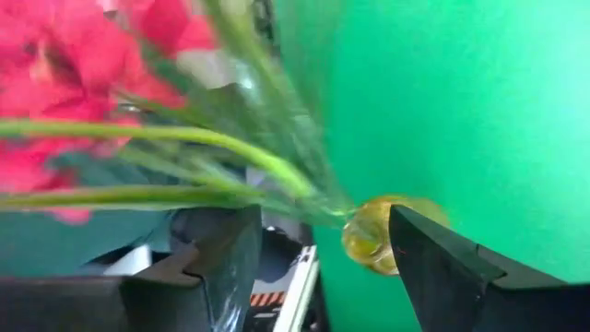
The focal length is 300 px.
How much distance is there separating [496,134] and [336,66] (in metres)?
0.203

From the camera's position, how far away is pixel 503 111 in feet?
0.886

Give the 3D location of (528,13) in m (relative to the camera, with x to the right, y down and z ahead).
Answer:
(0.207, -0.139, 0.267)

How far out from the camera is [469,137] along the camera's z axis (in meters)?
0.285

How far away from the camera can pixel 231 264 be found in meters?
0.071

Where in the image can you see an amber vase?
(369, 236)

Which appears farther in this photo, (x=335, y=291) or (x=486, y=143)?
(x=335, y=291)

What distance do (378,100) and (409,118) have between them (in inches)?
1.76

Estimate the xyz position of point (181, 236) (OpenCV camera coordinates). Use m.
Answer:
(-0.319, 0.186, 0.806)

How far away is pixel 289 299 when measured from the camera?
319 millimetres

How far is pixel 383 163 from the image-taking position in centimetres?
33.6

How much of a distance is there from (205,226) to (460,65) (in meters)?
0.699

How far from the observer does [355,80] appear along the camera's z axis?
0.370m

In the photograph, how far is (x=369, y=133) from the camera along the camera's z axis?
1.151 feet

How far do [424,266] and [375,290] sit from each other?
267 mm

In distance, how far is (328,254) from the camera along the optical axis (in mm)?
358

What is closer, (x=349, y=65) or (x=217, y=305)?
(x=217, y=305)

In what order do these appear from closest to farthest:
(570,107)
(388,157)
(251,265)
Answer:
(251,265) → (570,107) → (388,157)
